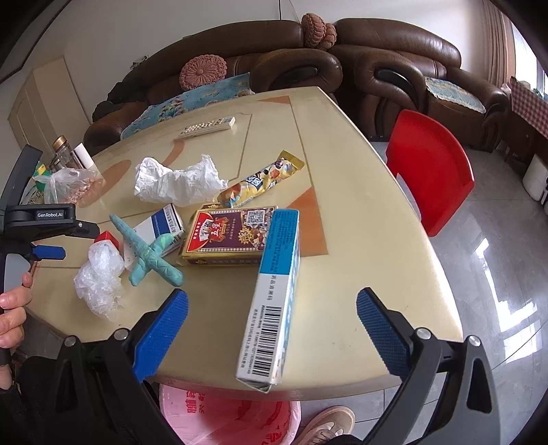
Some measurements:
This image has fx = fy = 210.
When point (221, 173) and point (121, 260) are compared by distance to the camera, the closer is point (121, 260).
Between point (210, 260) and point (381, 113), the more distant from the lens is point (381, 113).
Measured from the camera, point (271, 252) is 128 millimeters away.
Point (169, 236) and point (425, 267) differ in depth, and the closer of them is point (425, 267).
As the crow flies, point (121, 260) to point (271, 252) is 184 millimeters.
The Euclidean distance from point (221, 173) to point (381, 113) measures 1180 millimeters.
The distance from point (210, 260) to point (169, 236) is 55 millimeters.
